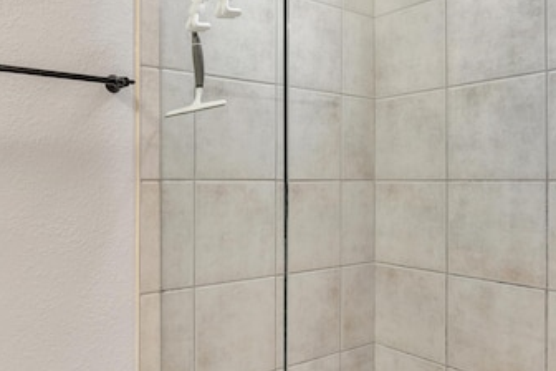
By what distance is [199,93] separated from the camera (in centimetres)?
125

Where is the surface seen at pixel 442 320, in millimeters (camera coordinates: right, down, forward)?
(365, 305, 1169)

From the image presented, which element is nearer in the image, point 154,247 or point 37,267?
point 37,267

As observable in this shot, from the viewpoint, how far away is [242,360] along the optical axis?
1.32m

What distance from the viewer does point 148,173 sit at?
51.0 inches

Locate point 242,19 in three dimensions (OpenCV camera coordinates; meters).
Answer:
(-0.09, -0.40, 1.19)

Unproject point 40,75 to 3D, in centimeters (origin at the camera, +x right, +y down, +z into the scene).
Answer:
(-55, -26, 109)

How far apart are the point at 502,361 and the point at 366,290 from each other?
1.03 ft

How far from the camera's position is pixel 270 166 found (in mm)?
1225

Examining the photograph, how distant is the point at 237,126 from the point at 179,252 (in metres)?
0.38

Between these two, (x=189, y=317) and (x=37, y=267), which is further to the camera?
(x=189, y=317)

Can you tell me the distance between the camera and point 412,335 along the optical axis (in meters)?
1.20

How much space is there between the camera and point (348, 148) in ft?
3.97

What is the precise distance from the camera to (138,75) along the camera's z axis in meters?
1.28

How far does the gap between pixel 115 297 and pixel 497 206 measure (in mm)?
926

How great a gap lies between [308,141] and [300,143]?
0.07 feet

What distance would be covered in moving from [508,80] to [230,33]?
62cm

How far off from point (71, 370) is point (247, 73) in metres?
0.85

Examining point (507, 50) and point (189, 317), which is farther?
point (189, 317)

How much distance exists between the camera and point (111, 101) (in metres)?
1.23

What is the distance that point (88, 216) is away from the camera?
1.20 m
